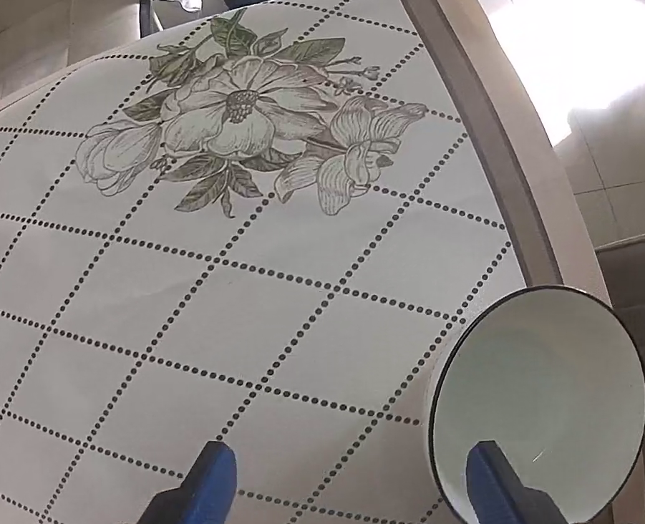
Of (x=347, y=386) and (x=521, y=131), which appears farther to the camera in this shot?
(x=521, y=131)

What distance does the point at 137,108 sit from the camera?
0.236 meters

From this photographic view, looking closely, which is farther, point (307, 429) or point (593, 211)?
point (593, 211)

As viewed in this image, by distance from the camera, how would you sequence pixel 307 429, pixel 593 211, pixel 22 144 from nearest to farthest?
pixel 307 429
pixel 22 144
pixel 593 211

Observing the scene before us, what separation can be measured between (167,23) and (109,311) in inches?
29.65

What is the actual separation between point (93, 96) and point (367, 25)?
0.176m

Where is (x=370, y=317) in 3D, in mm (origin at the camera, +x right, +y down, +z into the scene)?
(24, 28, 219)

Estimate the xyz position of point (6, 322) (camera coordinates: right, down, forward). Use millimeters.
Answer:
(-191, 27, 212)

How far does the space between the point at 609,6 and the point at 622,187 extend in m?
0.811

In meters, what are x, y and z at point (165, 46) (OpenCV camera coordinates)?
(-0.099, -0.139, 0.242)

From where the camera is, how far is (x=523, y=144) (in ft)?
0.788

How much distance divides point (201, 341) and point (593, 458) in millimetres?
209

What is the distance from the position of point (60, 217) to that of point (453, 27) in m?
0.270

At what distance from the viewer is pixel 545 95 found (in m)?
1.070

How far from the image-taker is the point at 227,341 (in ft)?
0.706

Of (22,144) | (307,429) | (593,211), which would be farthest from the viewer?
(593,211)

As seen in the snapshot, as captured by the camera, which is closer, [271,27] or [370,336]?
[370,336]

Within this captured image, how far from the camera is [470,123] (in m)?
0.241

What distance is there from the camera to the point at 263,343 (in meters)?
0.215

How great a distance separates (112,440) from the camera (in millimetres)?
203

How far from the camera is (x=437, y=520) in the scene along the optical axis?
20.1 cm

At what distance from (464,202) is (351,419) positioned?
13.1cm

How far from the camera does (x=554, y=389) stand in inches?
8.46
